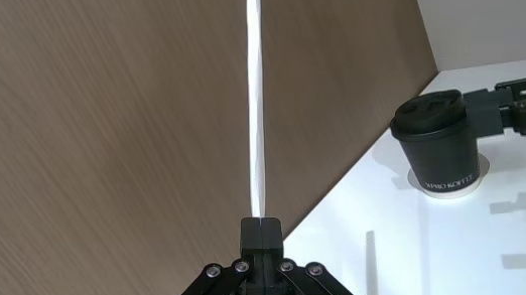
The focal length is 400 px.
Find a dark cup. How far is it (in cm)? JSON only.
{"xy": [430, 125], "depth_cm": 40.7}
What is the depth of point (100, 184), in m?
0.369
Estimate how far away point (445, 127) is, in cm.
40.2
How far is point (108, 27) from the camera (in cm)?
37.3
